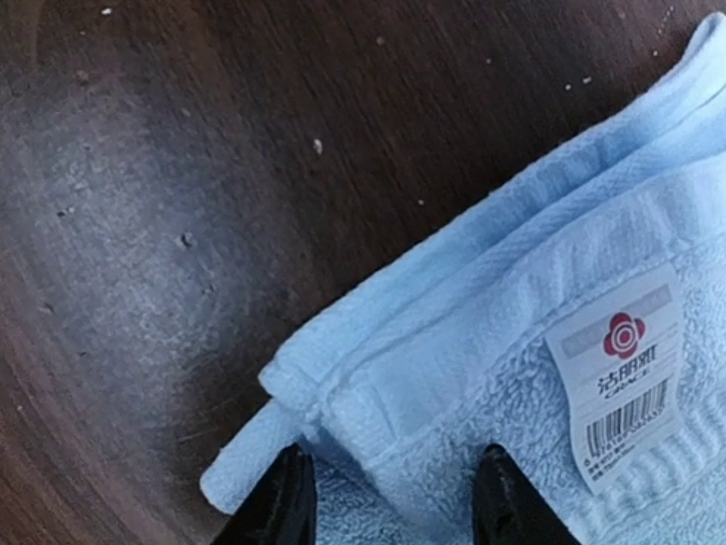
Prompt: Which direction, right or left, in the camera's frame, would you tell someone to slide the gripper so it sits level with the small white label @ [616, 351] side to side?
Response: right

Prompt: Should a planner that only sees the right half of the picture be able to grasp the towel @ [713, 183]?
Response: yes

